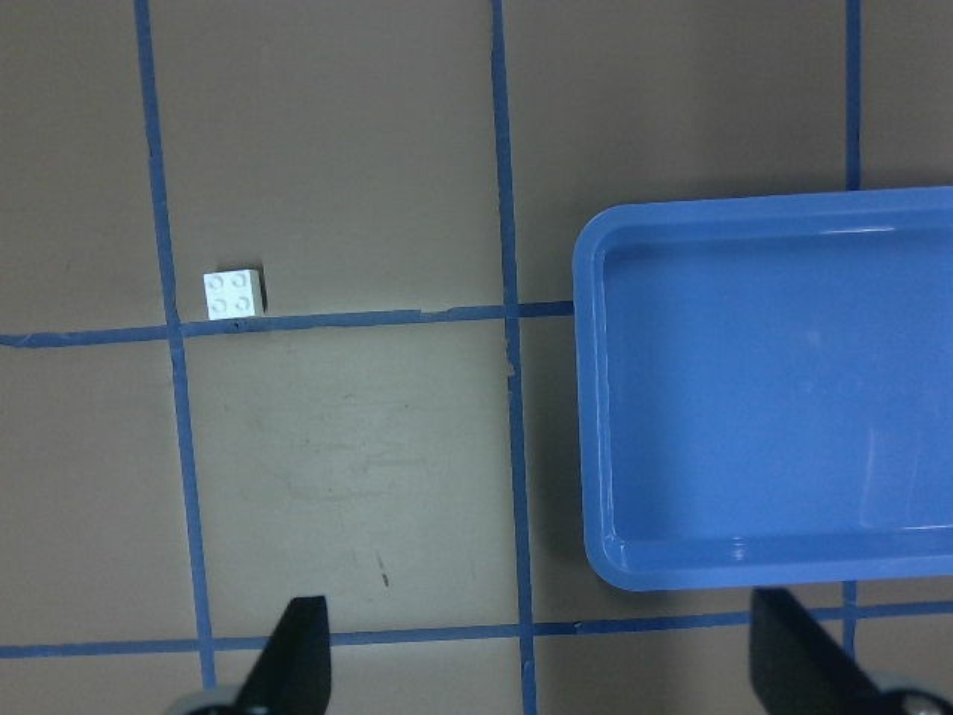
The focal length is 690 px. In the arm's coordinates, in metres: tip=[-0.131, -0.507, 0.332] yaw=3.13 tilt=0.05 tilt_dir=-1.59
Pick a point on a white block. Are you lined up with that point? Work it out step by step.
White block: pixel (233, 291)
Spot straight below the gripper: (501, 410)
Error right in the picture ≈ -0.182 m
Error up in the picture ≈ 0.089 m
Picture right, in the arm's axes = (cos(yaw), sin(yaw)) = (cos(3.13), sin(3.13)) = (-1.000, 0.012)
Picture up, in the arm's axes = (-sin(yaw), cos(yaw)) = (-0.012, -1.000)
Move = error right × picture right + error up × picture up = -0.182 × (-1.000, 0.012) + 0.089 × (-0.012, -1.000) = (0.181, -0.091) m
Target = tip + move = (-0.131, -0.507) + (0.181, -0.091) = (0.050, -0.598) m
Distance to move = √(0.181² + (-0.091)²) = 0.203 m
Lined up (within 0.02 m)? 0.203 ≥ 0.02, so no
